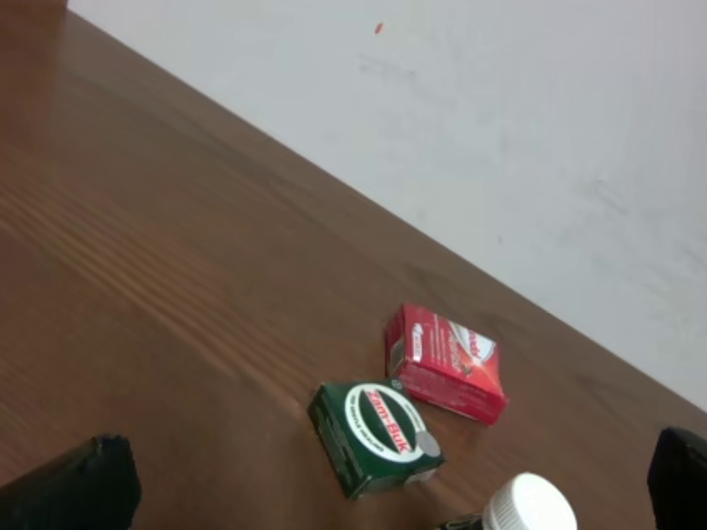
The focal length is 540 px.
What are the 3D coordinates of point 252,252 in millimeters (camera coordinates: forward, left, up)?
(444, 81, 10)

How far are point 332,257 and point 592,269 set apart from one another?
30.0 cm

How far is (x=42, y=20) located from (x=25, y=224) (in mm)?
382

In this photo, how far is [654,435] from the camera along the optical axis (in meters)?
0.51

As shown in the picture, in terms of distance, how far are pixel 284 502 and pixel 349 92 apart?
450mm

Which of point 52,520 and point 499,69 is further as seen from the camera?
point 499,69

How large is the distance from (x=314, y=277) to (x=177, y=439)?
200 mm

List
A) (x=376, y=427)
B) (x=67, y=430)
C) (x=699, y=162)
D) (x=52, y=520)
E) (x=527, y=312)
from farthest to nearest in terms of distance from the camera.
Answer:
1. (x=527, y=312)
2. (x=699, y=162)
3. (x=376, y=427)
4. (x=67, y=430)
5. (x=52, y=520)

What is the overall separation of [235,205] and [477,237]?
0.28 meters

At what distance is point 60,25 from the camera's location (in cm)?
62.7

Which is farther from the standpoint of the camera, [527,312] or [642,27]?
[527,312]

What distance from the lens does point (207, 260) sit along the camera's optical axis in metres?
0.41

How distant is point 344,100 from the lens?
60.6cm

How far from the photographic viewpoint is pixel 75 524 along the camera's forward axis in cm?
8.1

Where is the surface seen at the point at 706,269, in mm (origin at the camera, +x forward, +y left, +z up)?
(549, -373, -4)

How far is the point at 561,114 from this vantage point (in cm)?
53.8

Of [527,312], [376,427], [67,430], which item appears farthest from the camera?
[527,312]

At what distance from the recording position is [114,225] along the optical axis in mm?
393

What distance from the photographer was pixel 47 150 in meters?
0.43

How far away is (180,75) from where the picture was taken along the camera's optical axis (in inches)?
25.94

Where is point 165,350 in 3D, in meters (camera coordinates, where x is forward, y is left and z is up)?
(0.324, 0.110, -0.051)

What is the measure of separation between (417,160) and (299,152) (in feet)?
0.47

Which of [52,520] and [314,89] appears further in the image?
[314,89]
